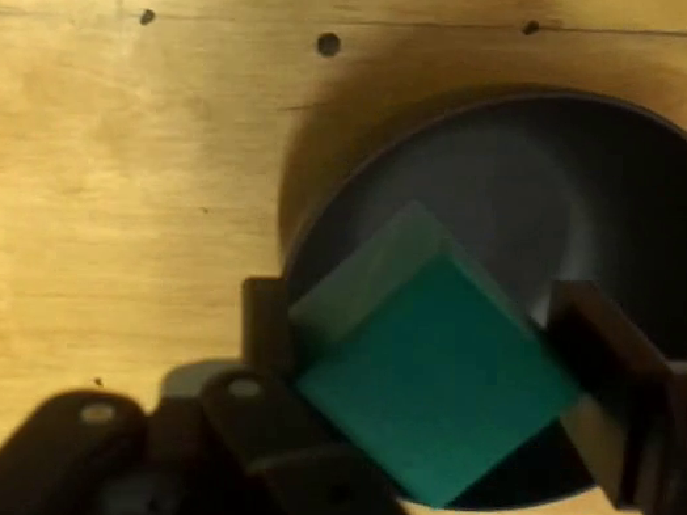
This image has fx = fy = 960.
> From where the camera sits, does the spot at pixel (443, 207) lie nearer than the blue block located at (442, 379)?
No
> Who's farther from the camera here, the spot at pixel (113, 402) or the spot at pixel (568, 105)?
The spot at pixel (568, 105)
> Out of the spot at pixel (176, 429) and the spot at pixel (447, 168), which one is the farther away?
The spot at pixel (447, 168)
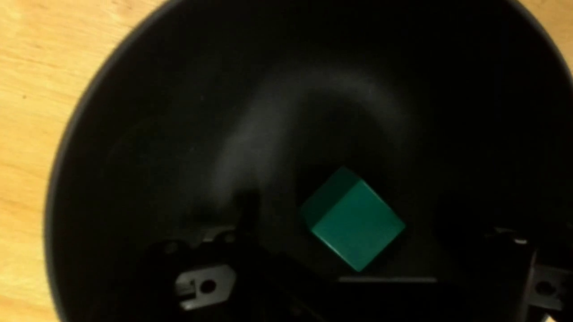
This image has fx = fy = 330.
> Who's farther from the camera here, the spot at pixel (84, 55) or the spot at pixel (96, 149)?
The spot at pixel (84, 55)
